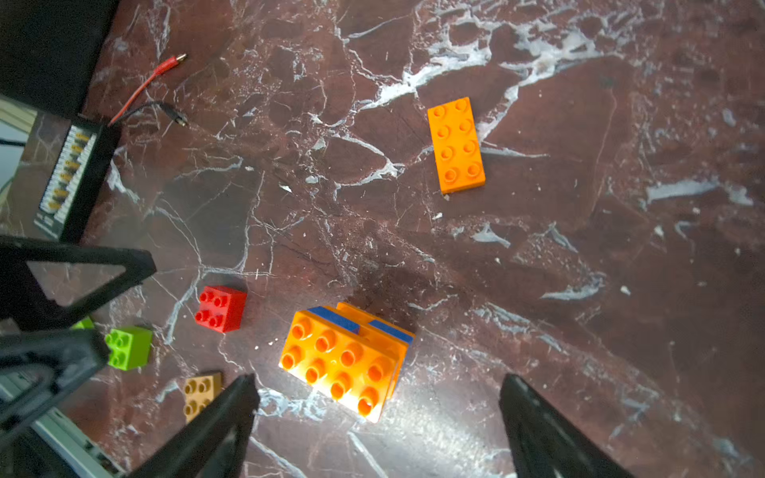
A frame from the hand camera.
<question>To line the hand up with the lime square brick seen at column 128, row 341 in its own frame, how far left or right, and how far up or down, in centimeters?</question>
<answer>left by 24.2 centimeters; down by 11.5 centimeters</answer>
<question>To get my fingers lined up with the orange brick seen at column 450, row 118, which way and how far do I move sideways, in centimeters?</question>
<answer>right by 5.5 centimeters</answer>
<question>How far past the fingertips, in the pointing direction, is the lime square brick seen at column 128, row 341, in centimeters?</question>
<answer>12.6 centimeters</answer>
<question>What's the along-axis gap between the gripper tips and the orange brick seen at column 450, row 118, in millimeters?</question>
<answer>159 millimeters</answer>
